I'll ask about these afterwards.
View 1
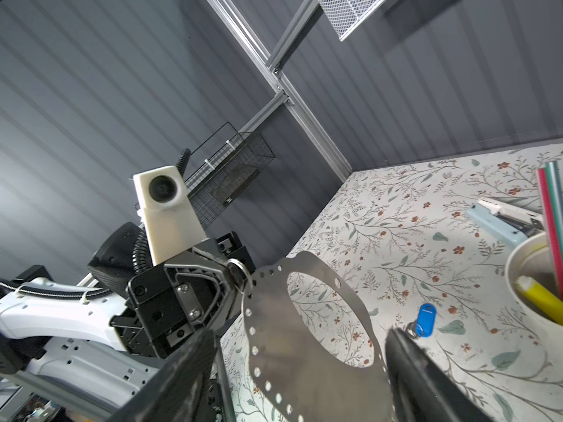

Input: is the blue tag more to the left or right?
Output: right
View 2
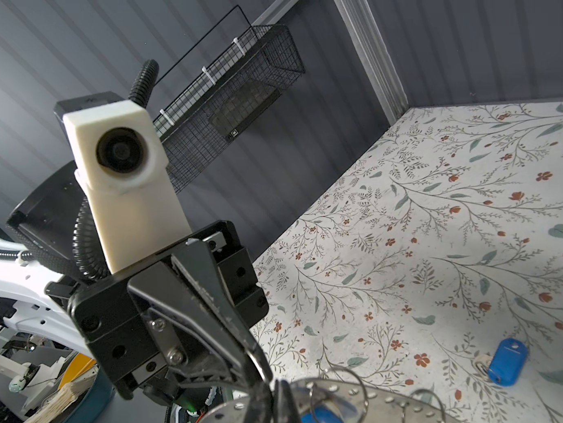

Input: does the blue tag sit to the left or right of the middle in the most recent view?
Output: right
